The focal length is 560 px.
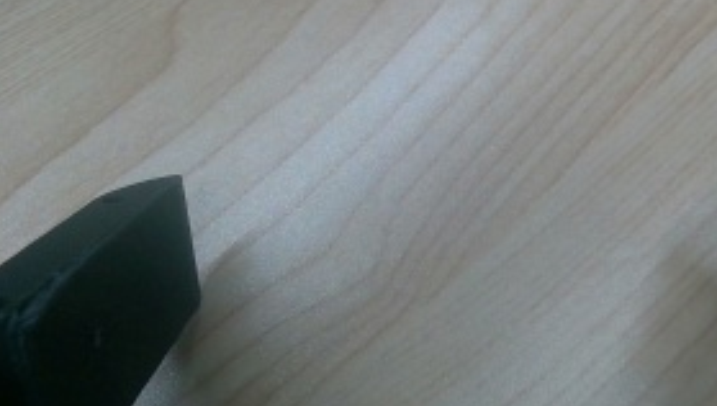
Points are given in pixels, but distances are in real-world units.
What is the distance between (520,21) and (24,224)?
97mm

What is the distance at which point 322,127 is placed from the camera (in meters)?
0.102

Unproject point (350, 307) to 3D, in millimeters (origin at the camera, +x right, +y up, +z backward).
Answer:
(-1, -16, -88)

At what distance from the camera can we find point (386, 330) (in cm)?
8.6

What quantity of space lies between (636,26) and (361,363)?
83mm

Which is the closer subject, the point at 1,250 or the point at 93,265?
the point at 93,265

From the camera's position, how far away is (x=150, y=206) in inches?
2.93

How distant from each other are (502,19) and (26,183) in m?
0.092

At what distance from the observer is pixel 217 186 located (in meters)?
0.099

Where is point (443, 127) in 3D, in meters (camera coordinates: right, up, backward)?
(0.015, 0.014, -0.100)

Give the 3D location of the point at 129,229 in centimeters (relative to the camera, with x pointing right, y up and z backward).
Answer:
(-2.7, -0.3, -7.0)

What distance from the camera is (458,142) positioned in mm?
98

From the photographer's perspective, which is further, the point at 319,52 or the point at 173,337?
the point at 319,52

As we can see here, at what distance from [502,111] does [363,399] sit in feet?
0.180

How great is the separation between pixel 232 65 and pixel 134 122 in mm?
20

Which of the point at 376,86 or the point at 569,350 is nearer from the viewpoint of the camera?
the point at 569,350

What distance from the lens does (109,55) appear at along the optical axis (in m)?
0.113

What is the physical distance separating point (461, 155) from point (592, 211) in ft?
0.080

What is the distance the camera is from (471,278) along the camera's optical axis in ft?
0.288

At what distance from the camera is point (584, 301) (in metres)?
0.085

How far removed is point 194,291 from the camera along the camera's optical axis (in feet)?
0.285
